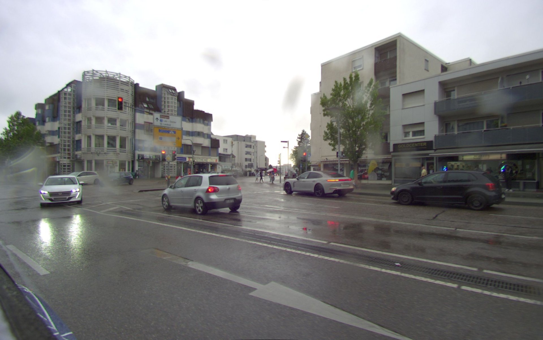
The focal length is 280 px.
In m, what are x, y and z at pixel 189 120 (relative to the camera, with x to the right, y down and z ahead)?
(-16.92, -10.37, 61.69)

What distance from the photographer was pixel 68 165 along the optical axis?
54.1m

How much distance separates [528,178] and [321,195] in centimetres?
1542

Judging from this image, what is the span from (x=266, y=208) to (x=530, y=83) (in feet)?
66.8

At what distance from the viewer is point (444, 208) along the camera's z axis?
9.39 meters

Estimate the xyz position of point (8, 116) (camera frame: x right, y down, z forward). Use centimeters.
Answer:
(-5460, -1068, 5962)

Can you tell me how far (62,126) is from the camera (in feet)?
174

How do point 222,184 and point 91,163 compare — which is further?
point 91,163

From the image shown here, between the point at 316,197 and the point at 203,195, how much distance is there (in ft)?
19.7

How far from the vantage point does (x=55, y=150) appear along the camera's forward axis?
202 ft

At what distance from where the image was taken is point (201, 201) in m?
10.1

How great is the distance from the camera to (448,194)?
1062 cm

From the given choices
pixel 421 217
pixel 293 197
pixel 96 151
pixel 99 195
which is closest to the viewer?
pixel 421 217

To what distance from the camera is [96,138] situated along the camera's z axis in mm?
50462

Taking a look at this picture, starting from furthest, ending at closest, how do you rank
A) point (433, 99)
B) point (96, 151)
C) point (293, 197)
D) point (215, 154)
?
point (215, 154) → point (96, 151) → point (433, 99) → point (293, 197)

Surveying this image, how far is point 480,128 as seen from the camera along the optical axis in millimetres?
20730

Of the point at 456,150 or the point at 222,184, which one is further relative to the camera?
the point at 456,150

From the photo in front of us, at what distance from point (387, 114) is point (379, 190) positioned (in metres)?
15.7

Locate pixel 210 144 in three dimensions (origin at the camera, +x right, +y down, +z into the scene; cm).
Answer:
(-1334, -569, 6622)

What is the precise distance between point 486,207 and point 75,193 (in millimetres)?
18211

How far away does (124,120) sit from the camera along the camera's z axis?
49615mm

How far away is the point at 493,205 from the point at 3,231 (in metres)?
14.8
